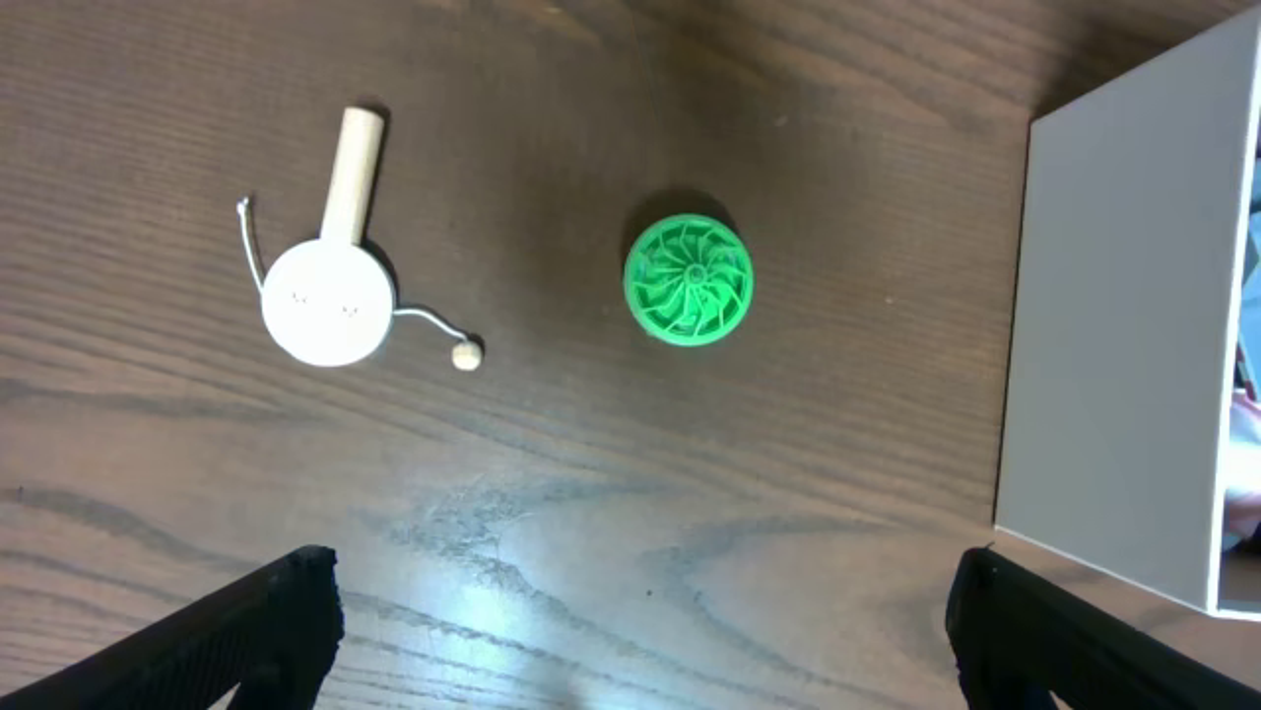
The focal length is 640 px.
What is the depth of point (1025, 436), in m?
0.272
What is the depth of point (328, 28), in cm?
26.4
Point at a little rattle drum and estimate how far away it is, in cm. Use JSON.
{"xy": [326, 286], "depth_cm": 25.4}
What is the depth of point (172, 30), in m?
0.258
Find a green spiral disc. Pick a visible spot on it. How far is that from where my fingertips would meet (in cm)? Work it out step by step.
Where the fingertips would meet: pixel (628, 583), depth ≈ 9.5 cm
Green spiral disc: pixel (690, 267), depth ≈ 24.9 cm
Forward = object depth − fingertip depth = 24.9 − 9.5 = 15.4 cm
Right of the fingertips ≈ 2.2 cm
Down from the fingertips ≈ -6.8 cm
Distance = √(forward² + right² + down²) = √(15.4² + 2.2² + (-6.8)²) = 17.0 cm
